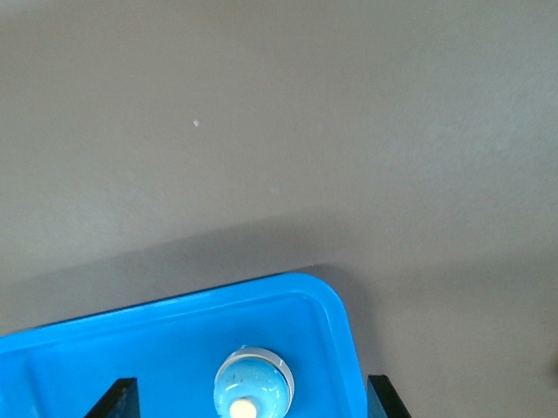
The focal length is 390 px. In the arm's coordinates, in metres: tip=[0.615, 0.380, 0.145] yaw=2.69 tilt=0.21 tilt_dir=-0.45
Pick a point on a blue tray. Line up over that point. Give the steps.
Blue tray: pixel (40, 376)
Going straight down, the gripper lands at: (301, 296)
Gap right in the picture ≈ -0.246 m
Gap up in the picture ≈ -0.086 m
Picture right, in the arm's axes = (cos(yaw), sin(yaw)) = (cos(2.69), sin(2.69)) = (-0.900, 0.436)
Picture up, in the arm's axes = (-sin(yaw), cos(yaw)) = (-0.436, -0.900)
Move = gap right × picture right + gap up × picture up = -0.246 × (-0.900, 0.436) + (-0.086) × (-0.436, -0.900) = (0.259, -0.030) m
New position = tip + move = (0.615, 0.380) + (0.259, -0.030) = (0.874, 0.350) m
Distance to move = √(0.259² + (-0.030)²) = 0.261 m
Already lined up (within 0.02 m)? 0.261 ≥ 0.02, so no
